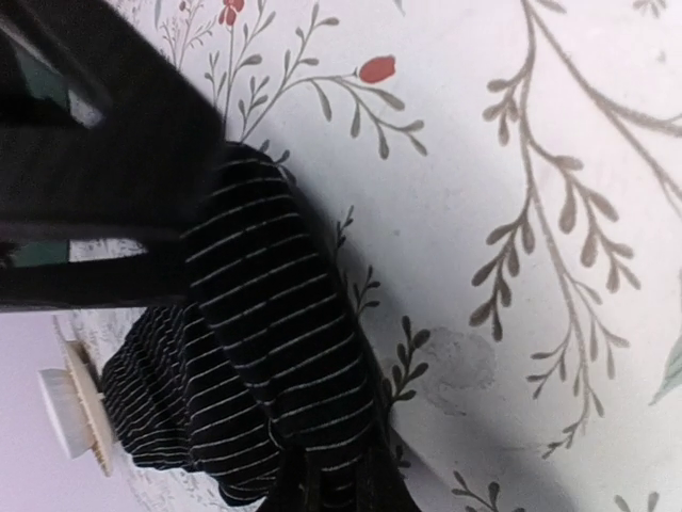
**Depth reading at point (319, 192)?**
9.8 centimeters

**Point (275, 397) is how far from the camera?**
7.5 centimeters

**Point (47, 366) or point (475, 234), which one's closer?**
Point (475, 234)

**Depth to point (344, 318), please.**
8.6 centimeters

**Can you estimate how far point (319, 192) is from point (475, 234)?**
4.4 centimeters

**depth from camera for point (268, 204)**
8.6 centimeters

**What distance separates point (311, 281) from the camera?**
8.4 centimeters

